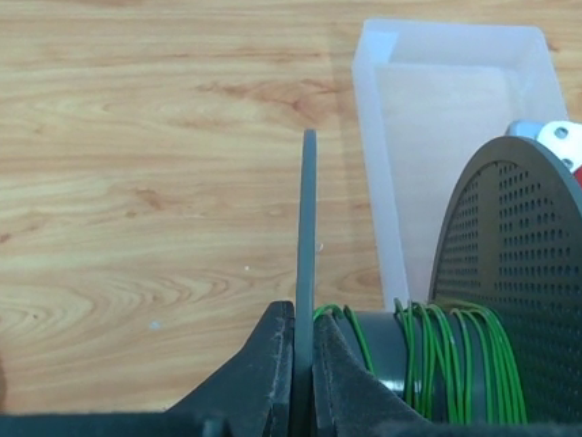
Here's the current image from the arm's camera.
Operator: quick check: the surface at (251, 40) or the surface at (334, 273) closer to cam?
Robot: the surface at (334, 273)
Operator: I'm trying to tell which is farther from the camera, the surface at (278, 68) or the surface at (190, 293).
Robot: the surface at (278, 68)
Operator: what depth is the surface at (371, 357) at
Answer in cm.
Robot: 15.9 cm
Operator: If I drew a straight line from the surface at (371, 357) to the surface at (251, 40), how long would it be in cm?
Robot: 46.6 cm
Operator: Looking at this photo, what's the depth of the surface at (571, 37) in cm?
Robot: 62.8 cm
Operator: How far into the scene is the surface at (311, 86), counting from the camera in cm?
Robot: 55.6 cm
